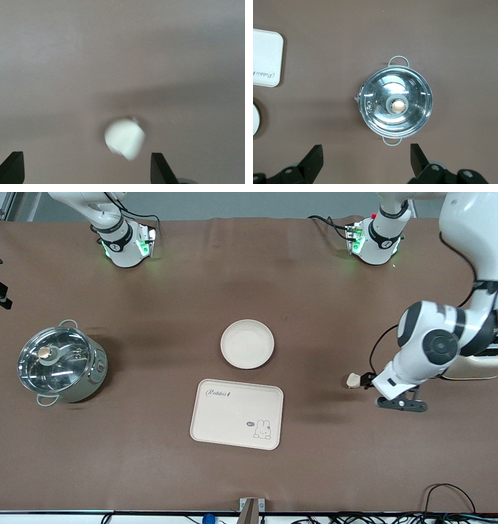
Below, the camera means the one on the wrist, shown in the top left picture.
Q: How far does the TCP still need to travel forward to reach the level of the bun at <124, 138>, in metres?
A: ~0.151 m
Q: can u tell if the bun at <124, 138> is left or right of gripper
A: Right
